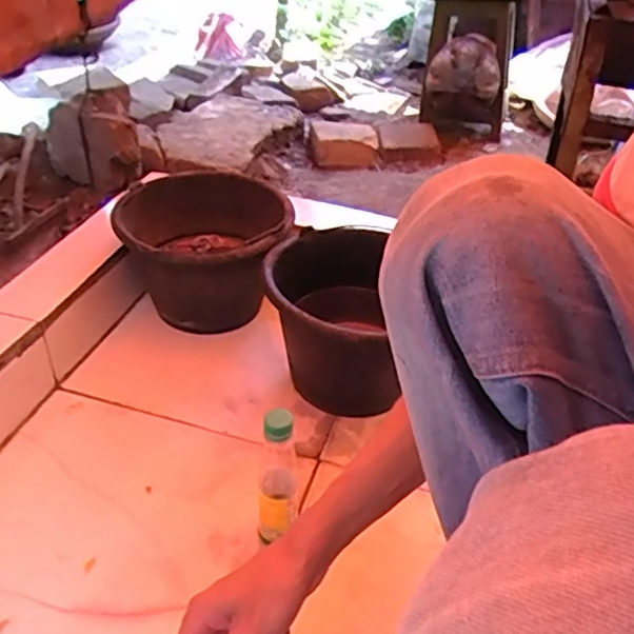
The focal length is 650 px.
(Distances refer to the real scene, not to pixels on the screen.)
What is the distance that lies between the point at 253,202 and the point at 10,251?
0.494 meters

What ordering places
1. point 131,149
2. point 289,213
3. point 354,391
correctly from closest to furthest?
point 354,391, point 289,213, point 131,149

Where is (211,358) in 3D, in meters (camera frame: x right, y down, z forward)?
(-0.163, 0.064, 1.001)

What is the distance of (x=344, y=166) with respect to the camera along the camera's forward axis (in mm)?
2134

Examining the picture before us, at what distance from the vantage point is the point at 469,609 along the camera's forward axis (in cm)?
15.1

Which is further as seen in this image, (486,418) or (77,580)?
(77,580)

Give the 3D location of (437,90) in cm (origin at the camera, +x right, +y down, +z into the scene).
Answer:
(42.2, -79.5, 227.6)

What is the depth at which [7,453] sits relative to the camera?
2.675 feet

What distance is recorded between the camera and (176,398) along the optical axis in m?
0.929

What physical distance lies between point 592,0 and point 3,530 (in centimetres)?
158.5

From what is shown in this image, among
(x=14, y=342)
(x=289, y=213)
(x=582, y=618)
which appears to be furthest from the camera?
(x=289, y=213)

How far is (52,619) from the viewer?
0.651 m

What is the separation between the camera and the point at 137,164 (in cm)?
174.0

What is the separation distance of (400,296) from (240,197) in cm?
86.1

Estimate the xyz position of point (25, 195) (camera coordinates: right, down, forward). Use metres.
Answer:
(-0.738, -0.308, 1.647)

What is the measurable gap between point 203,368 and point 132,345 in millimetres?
123

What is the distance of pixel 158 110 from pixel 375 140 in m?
0.768

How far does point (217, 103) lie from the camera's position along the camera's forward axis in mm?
2315

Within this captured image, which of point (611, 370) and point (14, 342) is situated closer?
point (611, 370)

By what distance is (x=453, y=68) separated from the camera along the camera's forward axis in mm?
2271

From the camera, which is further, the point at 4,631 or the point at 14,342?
the point at 14,342

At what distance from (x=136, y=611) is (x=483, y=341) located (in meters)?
0.533

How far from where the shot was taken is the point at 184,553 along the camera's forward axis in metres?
0.724
